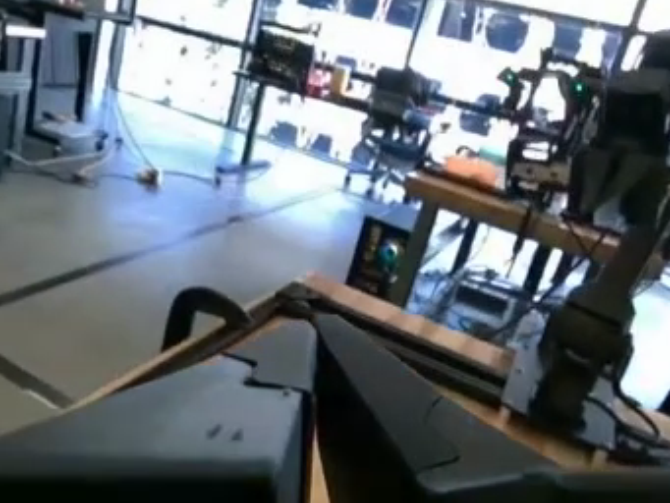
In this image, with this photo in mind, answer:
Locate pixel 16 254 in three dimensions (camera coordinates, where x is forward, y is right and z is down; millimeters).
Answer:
(2677, -1417, 14)

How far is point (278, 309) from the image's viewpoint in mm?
869

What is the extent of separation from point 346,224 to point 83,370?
2.620 m

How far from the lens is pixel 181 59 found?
16.131ft

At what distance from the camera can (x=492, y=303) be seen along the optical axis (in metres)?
3.217

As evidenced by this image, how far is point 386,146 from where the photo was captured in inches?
189.48

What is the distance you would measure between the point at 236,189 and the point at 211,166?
435mm

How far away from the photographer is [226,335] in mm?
758

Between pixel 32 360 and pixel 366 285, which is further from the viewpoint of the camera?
pixel 366 285

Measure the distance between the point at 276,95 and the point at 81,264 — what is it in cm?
273.7

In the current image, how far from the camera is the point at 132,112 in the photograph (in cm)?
520.4

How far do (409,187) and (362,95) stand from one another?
265.8 cm

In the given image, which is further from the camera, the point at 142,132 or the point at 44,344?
the point at 142,132

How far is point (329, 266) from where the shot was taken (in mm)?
3600

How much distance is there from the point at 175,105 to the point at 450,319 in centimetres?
305.1

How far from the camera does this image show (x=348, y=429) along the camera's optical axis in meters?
0.081

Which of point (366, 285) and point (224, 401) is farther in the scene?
point (366, 285)

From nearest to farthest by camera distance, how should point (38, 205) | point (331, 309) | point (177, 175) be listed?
point (331, 309) → point (38, 205) → point (177, 175)

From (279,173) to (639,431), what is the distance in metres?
4.497

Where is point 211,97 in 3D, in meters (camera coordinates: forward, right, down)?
(4.939, -0.984, -1.224)

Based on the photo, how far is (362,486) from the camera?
3.00 inches

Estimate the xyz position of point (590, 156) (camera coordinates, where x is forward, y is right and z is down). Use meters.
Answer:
(0.529, 0.199, -0.076)

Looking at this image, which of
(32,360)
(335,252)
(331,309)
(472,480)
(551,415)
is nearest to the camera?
(472,480)
